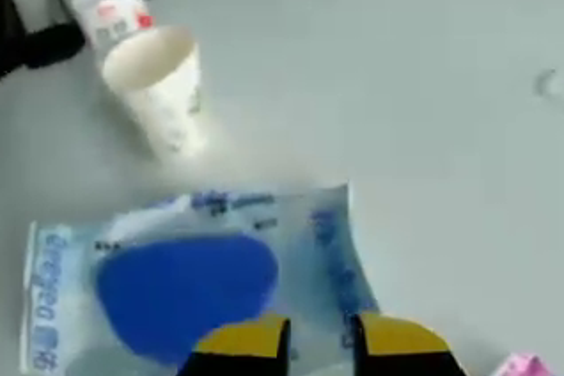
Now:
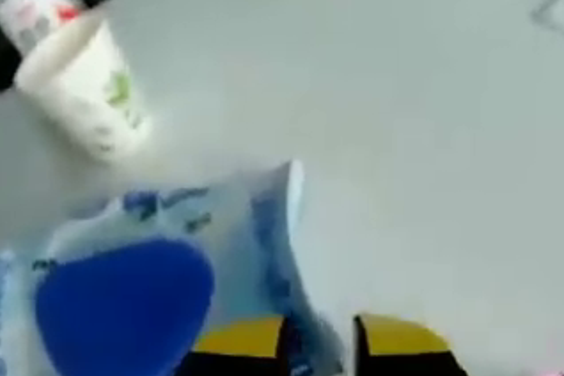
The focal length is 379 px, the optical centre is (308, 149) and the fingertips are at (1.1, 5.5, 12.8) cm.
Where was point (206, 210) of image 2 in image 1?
[273, 214]
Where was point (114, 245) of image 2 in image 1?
[182, 236]
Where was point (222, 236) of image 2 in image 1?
[286, 237]
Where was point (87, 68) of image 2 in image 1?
[178, 81]
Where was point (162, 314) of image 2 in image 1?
[225, 298]
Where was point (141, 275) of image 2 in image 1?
[213, 263]
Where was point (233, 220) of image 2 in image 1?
[296, 225]
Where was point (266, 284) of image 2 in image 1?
[326, 279]
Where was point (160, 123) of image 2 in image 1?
[218, 131]
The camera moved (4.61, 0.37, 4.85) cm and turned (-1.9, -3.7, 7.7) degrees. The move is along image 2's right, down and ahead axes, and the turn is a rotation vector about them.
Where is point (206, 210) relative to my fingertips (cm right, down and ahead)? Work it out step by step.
Same point in image 1: (273, 214)
Lens distortion: small
With the camera's turn undone = (273, 214) rotated by (1.9, 3.7, -7.7) degrees = (306, 203)
Disparity in x = 306 - 206 = 100 px
Pixels from centre = 306 - 308 = -2 px
Depth = (focal length * move right - pixels from centre * move ahead) / disparity = (379 * 4.61 - (-2) * 4.85) / 100 = (1747.19 - (-9.7)) / 100 = 1756.89 / 100 = 17.6 cm
Right of the camera: about -4.9 cm
Down from the camera: about 2.9 cm
Offset = (right, down, depth) - fingertips = (-4.9, 2.9, 17.6) - (1.1, 5.5, 12.8) = (-6.0, -2.6, 4.8) cm
Between the fingers? no
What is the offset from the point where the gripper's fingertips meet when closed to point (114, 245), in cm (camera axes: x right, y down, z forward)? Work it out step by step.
Same point in image 1: (182, 236)
Lens distortion: too large to triangulate
Estimated depth: about 17.0 cm
Right of the camera: about -9.9 cm
Down from the camera: about 4.9 cm
Offset = (right, down, depth) - fingertips = (-9.9, 4.9, 17.0) - (1.1, 5.5, 12.8) = (-11.0, -0.6, 4.2) cm
Between the fingers? no
